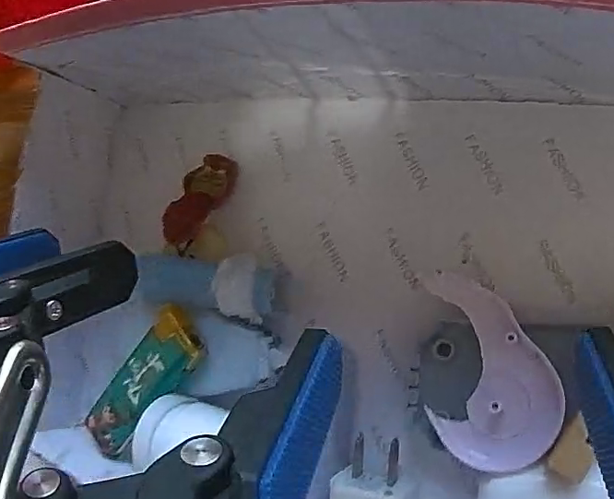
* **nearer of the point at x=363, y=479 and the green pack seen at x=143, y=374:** the point at x=363, y=479
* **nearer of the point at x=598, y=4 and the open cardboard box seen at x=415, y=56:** the point at x=598, y=4
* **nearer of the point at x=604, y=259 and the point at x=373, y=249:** the point at x=604, y=259
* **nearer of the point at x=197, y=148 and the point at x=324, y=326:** the point at x=324, y=326
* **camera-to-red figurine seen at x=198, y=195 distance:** 22.3 cm
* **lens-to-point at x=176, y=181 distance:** 25.1 cm
